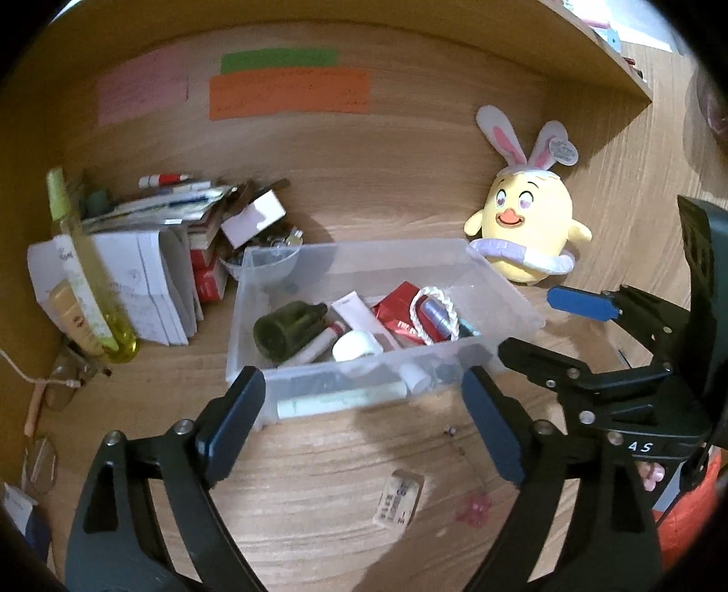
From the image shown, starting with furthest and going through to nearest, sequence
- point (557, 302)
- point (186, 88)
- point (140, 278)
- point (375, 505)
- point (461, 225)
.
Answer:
point (461, 225)
point (186, 88)
point (140, 278)
point (557, 302)
point (375, 505)

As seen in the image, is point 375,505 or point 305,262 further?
point 305,262

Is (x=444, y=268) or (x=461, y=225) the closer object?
(x=444, y=268)

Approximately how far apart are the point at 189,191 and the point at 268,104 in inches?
5.94

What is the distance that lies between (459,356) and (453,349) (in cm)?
1.6

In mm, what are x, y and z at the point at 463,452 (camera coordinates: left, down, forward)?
(-82, 130, 191)

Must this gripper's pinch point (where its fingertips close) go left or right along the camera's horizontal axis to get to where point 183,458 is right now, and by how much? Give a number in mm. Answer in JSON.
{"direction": "left", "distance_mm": 49}

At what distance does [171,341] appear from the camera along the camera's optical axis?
0.25 metres

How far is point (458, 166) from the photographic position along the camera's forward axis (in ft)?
1.29

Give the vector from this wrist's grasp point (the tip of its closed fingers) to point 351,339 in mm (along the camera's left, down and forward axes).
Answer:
(10, 3, 102)

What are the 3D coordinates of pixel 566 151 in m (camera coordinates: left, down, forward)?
(-0.318, -0.223, 0.309)

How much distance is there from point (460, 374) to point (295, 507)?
0.17 meters

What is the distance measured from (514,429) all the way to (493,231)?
0.36 meters

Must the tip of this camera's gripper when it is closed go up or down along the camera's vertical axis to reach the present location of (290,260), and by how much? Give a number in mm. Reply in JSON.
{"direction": "up", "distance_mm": 70}

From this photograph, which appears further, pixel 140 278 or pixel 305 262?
pixel 305 262

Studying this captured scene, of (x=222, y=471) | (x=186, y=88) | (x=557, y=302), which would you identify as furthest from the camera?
(x=186, y=88)

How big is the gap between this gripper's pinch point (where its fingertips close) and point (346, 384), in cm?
6.3

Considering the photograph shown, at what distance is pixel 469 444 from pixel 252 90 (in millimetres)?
443

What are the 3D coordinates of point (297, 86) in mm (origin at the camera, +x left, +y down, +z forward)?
(82, -258, 271)

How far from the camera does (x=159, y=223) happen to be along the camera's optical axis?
0.20 m

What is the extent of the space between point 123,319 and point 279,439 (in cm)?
22.0

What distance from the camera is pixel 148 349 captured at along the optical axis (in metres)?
0.24

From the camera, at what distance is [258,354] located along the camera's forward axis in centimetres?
22.6

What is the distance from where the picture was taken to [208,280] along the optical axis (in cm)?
28.3

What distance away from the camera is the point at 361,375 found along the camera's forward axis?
0.18m

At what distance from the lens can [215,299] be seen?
11.80 inches

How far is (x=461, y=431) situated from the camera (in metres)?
0.21
